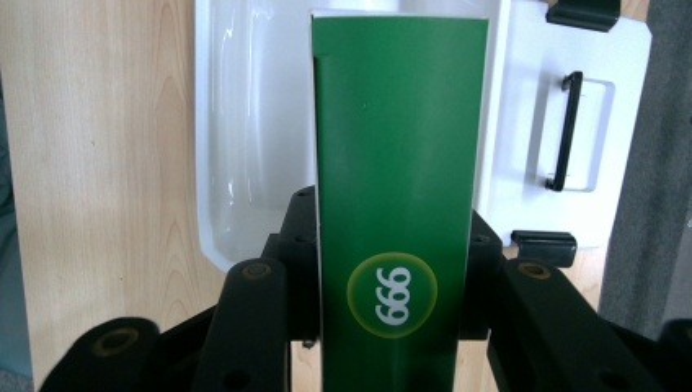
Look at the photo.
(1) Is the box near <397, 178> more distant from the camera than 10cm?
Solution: no
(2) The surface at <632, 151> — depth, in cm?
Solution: 108.7cm
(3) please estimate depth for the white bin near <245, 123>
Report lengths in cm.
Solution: 31.3cm
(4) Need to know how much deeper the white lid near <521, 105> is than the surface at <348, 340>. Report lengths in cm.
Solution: 25.3cm
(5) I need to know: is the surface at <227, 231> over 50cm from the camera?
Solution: no
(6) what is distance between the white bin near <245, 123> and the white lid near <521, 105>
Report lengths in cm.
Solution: 25.2cm
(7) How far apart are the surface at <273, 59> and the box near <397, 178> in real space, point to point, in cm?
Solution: 27.8cm
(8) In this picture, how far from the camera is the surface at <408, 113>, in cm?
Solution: 6.2cm
